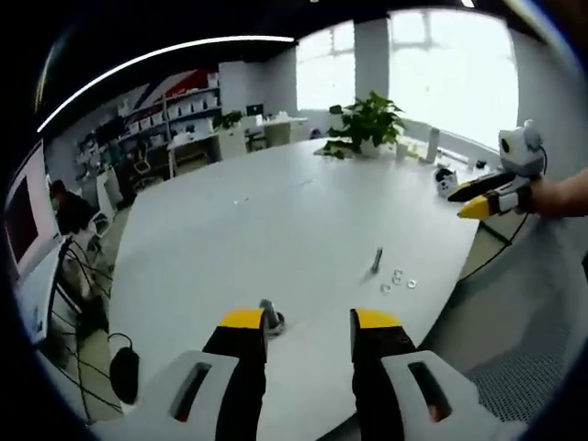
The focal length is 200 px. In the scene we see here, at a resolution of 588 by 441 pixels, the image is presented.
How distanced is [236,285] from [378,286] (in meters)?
0.266

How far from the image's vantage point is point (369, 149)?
0.954 metres

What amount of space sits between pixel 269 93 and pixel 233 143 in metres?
2.903

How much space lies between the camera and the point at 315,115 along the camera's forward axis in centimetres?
349.3

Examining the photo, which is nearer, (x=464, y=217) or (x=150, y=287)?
(x=464, y=217)

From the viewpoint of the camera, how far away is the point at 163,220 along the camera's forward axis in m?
0.541

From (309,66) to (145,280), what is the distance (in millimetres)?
4336

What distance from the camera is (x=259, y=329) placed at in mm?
84

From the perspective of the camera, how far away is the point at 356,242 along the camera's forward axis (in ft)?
1.416

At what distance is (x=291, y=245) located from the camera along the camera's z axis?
1.411 ft

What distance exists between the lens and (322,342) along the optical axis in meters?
0.249

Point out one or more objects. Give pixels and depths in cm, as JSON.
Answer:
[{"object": "potted plant", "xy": [367, 124], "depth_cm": 84.8}, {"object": "washers", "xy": [397, 278], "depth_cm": 33.6}]

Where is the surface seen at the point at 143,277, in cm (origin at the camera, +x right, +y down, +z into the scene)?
(-39.8, 13.0, 33.7)

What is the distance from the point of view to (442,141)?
1.807 m

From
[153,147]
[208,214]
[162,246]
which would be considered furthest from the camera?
[153,147]

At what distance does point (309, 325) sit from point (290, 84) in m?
4.807

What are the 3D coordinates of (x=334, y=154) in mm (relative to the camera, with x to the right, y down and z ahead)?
(137, -332, 892)

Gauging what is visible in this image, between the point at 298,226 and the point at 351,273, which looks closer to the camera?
the point at 351,273
